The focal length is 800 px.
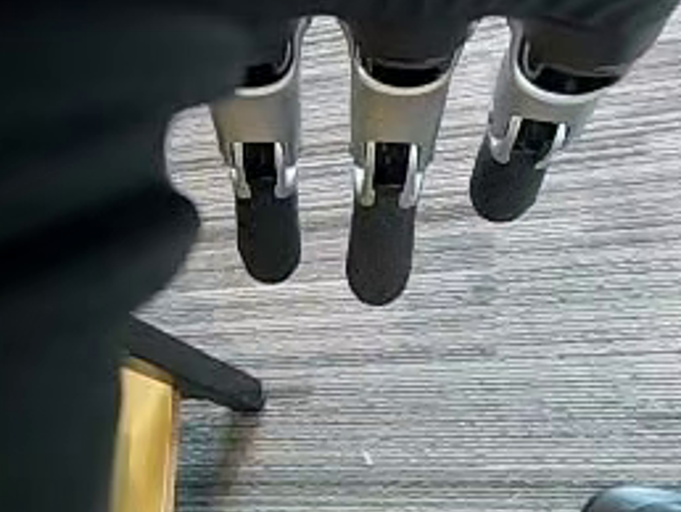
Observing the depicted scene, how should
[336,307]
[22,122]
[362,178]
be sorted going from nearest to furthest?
[22,122] → [362,178] → [336,307]

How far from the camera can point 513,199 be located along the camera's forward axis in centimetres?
18.1

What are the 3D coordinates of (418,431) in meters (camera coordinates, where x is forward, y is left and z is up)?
(0.566, -0.056, -0.126)

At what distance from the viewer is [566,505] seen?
525mm

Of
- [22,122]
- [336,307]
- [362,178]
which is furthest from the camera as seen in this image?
[336,307]

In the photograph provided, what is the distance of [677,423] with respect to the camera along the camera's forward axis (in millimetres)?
521

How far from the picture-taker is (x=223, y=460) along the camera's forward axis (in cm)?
60.1

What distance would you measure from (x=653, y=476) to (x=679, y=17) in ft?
1.095

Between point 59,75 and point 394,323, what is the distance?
551mm

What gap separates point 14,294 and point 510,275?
548mm

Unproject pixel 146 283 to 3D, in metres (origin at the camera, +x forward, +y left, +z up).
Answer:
(0.061, 0.015, -0.002)

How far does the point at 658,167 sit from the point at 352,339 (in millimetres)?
251

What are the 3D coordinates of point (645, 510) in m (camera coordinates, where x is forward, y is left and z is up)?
(0.494, -0.190, -0.159)

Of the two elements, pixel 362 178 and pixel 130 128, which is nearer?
pixel 130 128

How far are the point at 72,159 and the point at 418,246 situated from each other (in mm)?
558

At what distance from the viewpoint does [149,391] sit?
1.714 ft

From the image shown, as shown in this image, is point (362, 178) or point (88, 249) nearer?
point (88, 249)

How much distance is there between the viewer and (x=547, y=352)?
1.828ft

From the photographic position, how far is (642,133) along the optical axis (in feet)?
1.919

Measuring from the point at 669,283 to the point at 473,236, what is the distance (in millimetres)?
138

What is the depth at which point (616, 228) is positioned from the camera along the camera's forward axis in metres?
0.570

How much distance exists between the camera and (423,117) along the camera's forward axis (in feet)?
0.495
